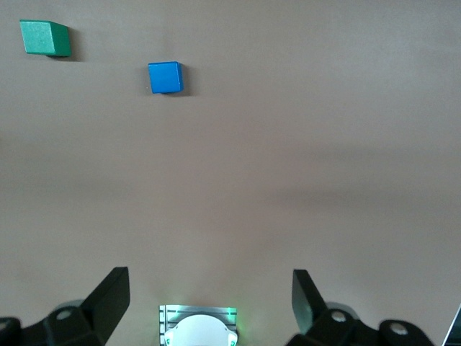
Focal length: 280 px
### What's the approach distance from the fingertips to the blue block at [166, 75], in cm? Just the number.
33.8

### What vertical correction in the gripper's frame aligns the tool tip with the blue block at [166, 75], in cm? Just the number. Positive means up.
19.2

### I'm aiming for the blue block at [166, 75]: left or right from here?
left

